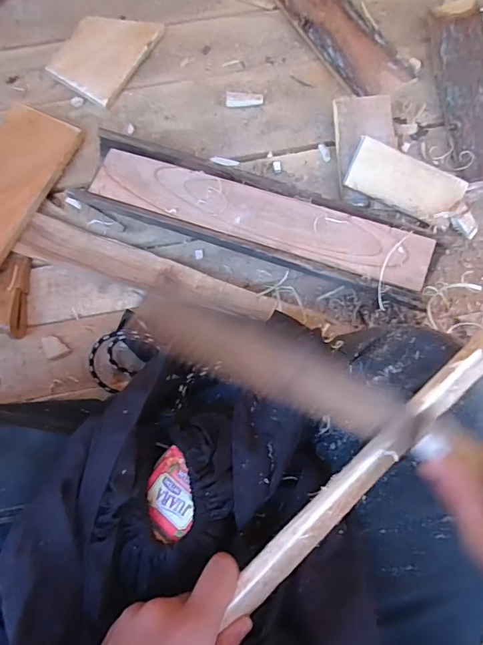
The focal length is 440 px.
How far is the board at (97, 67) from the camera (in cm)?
57.9
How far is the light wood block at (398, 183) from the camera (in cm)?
52.5
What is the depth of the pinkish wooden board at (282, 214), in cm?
48.4
